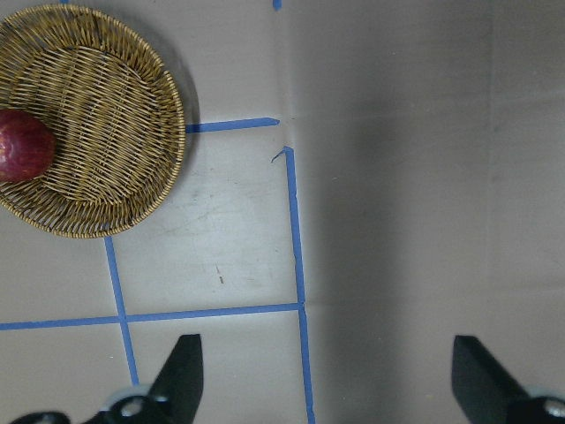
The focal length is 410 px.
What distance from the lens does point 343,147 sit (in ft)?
1.602

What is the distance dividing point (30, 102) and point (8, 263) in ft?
0.691

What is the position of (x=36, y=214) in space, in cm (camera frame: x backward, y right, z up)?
(-48.4, -29.9, -0.3)

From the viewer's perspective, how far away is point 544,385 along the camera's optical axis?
574 millimetres

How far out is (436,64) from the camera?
1.519ft

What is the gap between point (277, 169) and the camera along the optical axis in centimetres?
49.6

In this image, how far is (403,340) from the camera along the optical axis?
553mm

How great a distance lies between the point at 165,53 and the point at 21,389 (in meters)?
0.507

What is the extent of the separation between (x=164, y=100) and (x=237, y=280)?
0.236 metres

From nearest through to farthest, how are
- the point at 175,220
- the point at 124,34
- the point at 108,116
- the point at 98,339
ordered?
1. the point at 124,34
2. the point at 108,116
3. the point at 175,220
4. the point at 98,339

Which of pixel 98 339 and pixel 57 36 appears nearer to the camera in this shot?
pixel 57 36

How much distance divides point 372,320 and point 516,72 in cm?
34.4

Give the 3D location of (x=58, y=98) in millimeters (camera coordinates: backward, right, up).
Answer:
(-471, -265, 130)

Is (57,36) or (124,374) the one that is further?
(124,374)

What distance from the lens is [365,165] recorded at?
1.619 ft

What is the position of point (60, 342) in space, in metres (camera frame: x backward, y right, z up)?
(-0.559, -0.313, -0.178)

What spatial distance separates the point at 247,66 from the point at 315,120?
98 millimetres

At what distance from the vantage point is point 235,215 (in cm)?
51.1

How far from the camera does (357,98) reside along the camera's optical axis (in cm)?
47.3

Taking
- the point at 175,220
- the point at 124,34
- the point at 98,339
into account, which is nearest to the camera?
the point at 124,34

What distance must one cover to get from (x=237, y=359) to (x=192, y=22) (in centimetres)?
42.5

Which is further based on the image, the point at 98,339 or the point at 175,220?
the point at 98,339

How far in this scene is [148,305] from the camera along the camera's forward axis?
543 mm
